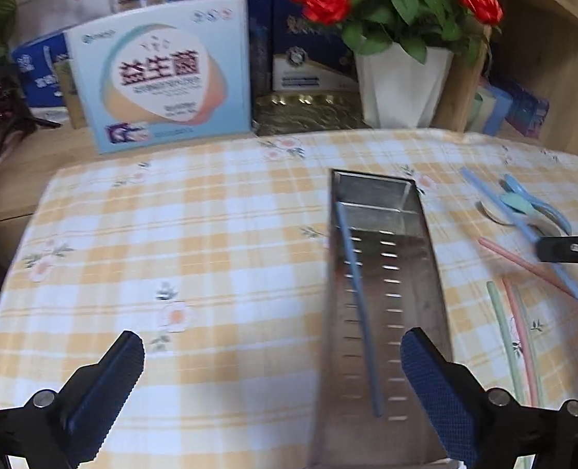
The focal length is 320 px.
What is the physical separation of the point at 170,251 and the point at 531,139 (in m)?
0.887

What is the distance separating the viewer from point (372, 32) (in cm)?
36.2

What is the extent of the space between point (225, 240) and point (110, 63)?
341mm

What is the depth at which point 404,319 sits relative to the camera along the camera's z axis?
0.259 meters

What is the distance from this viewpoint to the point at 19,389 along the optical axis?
0.586 feet

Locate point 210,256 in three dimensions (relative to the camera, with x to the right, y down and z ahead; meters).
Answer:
(-0.075, 0.021, 0.300)

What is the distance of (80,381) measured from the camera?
0.067 m

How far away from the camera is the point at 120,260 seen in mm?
289

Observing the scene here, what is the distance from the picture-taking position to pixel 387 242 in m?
0.323

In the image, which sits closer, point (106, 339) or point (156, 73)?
point (106, 339)

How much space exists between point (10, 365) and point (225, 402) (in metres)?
0.213

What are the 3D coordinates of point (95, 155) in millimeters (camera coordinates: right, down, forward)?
(-344, -145, 484)

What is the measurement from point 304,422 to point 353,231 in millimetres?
199

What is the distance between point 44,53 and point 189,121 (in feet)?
1.373

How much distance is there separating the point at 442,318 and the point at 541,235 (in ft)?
0.930

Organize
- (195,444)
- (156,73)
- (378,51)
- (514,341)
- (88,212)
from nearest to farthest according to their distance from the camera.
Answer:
(195,444)
(514,341)
(88,212)
(378,51)
(156,73)

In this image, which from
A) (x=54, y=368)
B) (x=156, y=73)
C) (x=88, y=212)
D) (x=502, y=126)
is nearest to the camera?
(x=54, y=368)

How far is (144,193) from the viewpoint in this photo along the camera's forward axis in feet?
1.190

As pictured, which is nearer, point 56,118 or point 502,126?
point 56,118

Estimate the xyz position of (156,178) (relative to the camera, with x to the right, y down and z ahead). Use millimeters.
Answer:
(-172, -74, 385)

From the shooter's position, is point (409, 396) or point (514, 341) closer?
point (409, 396)

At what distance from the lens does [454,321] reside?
25.7 centimetres

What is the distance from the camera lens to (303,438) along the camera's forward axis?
0.189 meters
